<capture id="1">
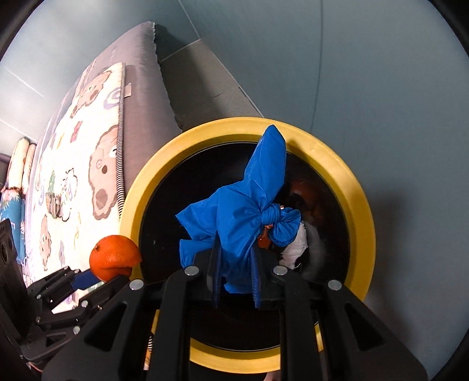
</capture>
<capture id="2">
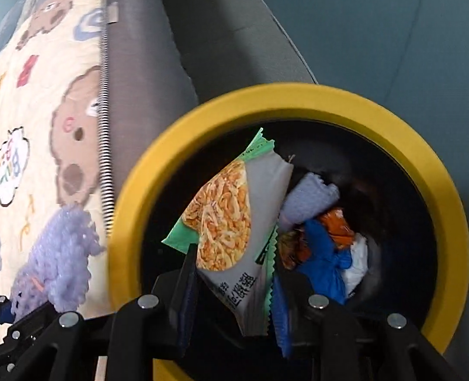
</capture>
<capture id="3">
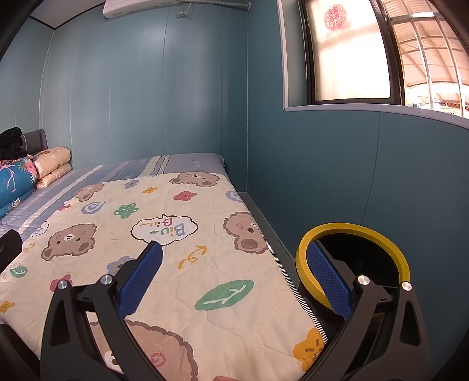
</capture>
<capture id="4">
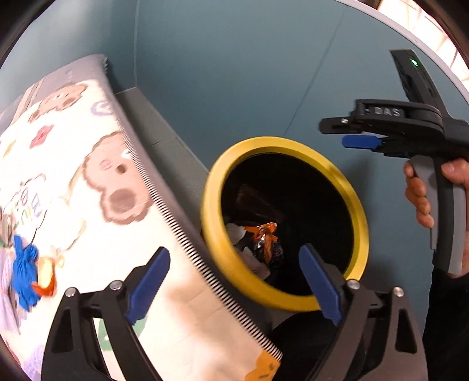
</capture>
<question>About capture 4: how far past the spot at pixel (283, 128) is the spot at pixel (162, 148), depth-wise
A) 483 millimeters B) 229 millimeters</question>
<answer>A</answer>
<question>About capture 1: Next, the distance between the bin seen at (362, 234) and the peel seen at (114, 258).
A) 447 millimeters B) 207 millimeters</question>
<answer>B</answer>
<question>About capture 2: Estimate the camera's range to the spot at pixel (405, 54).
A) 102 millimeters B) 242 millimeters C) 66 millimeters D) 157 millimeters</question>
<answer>B</answer>
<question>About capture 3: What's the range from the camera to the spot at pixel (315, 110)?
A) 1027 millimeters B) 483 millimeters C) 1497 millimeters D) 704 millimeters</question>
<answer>D</answer>
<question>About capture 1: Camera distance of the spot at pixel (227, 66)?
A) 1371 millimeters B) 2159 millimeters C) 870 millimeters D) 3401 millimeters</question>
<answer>C</answer>
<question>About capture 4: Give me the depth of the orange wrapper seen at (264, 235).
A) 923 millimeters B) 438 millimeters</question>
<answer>B</answer>
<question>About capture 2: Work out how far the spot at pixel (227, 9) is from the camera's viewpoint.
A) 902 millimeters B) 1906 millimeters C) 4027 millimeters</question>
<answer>A</answer>
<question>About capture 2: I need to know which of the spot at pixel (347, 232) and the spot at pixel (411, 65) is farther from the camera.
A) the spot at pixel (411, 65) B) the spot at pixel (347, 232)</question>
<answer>B</answer>
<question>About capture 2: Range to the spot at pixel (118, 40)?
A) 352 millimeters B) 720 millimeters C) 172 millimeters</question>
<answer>A</answer>
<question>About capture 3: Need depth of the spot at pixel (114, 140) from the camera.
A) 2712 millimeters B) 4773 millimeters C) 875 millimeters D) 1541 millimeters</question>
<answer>D</answer>
